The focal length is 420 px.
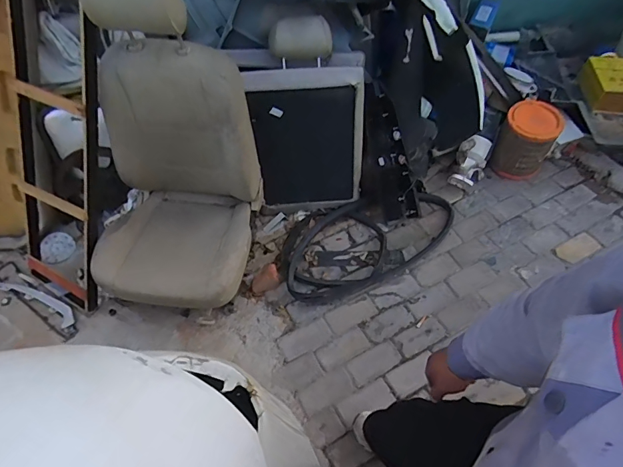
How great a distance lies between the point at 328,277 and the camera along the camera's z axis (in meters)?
1.697

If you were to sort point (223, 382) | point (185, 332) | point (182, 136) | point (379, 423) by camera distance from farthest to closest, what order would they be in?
point (185, 332) > point (182, 136) > point (379, 423) > point (223, 382)

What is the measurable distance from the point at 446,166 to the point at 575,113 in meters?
0.638

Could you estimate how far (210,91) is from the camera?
132.1 cm

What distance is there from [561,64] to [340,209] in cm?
141.1

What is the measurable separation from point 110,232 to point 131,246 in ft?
0.626

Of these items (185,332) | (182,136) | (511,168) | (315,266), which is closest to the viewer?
(182,136)

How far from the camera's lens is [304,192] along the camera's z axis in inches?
72.76

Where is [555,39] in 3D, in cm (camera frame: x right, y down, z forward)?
(121.7, -96.6, 209.7)

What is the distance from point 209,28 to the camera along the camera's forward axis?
1766 millimetres

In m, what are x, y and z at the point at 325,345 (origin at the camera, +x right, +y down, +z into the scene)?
(0.050, 0.413, 1.552)

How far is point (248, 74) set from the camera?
152.1 cm

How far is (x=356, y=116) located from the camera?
1662 millimetres

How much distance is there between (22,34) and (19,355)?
1264 mm

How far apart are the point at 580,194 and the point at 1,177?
2.491 meters

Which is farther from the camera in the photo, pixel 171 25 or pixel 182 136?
pixel 182 136

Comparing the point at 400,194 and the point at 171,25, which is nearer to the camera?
the point at 171,25

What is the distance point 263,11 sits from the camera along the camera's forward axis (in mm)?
1638

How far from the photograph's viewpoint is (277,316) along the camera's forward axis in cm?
161.5

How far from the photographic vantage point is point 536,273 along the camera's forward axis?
166.9 cm

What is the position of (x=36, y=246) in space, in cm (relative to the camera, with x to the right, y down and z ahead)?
(-111.4, 5.4, 170.1)

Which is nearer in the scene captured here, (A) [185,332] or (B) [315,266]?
(A) [185,332]

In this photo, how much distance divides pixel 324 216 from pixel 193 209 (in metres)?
0.561
